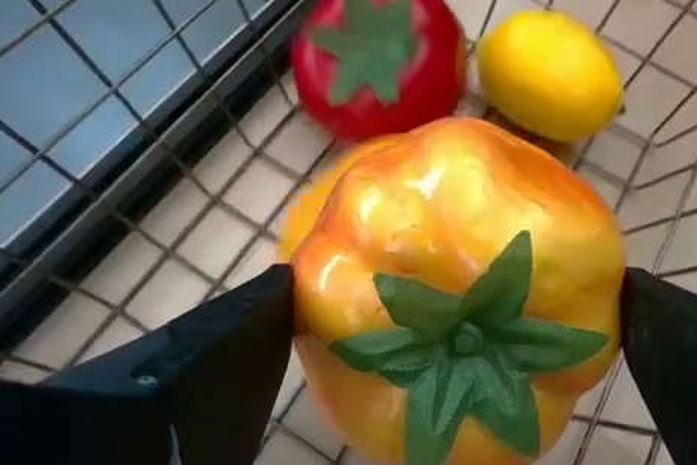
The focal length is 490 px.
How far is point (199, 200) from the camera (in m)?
0.211
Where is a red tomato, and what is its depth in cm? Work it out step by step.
Pixel: (376, 52)
Edge pixels: (294, 70), (463, 35)
Size in the image = √((463 - 294)² + (70 - 35)²) = 173 px
Physical size ≈ 6.8 cm
Distance from the camera = focal length · physical size / size in the image = 490 · 6.8 / 173 = 19.3 cm
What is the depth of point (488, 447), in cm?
9.6
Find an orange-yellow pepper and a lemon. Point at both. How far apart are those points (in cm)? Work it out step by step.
Orange-yellow pepper: at (455, 291), depth ≈ 9.0 cm
Lemon: at (549, 73), depth ≈ 20.0 cm
Gap in the image plane ≈ 8.5 cm
Depth gap = 20.0 - 9.0 = 11.0 cm
Distance = √(gap in the image plane² + depth gap²) = √(8.5² + 11.0²) = 13.9 cm
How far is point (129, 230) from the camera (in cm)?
20.1
